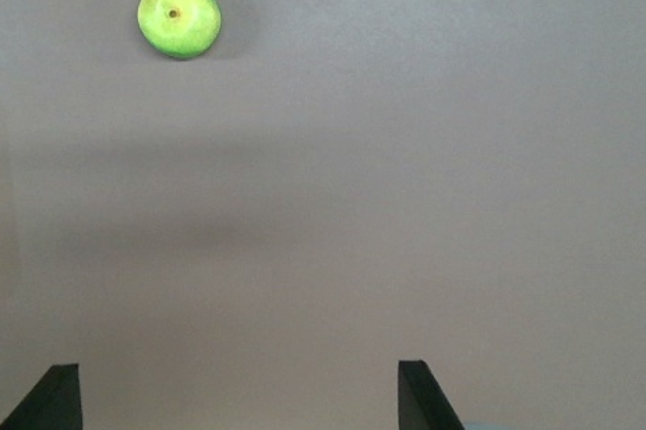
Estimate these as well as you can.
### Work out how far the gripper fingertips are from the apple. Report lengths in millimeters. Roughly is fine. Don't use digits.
four hundred twenty-five millimetres

